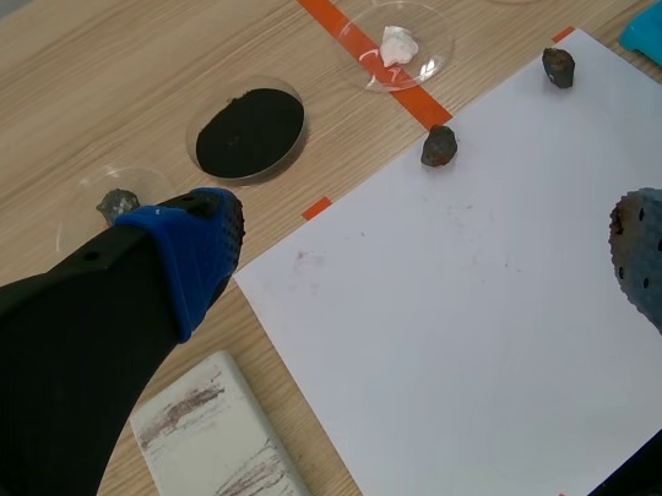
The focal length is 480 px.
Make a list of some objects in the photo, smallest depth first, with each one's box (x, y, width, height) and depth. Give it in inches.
1. dark rock: [420, 125, 37, 42], 11.8 in
2. dark rock: [542, 48, 33, 40], 12.3 in
3. orange tape strip: [302, 197, 29, 23], 12.5 in
4. dark rock: [96, 189, 45, 36], 13.2 in
5. clear petri dish: [55, 165, 122, 91], 13.5 in
6. white mineral chunk: [380, 26, 39, 41], 13.8 in
7. clear petri dish: [186, 76, 120, 110], 13.8 in
8. black powder: [196, 88, 108, 91], 13.8 in

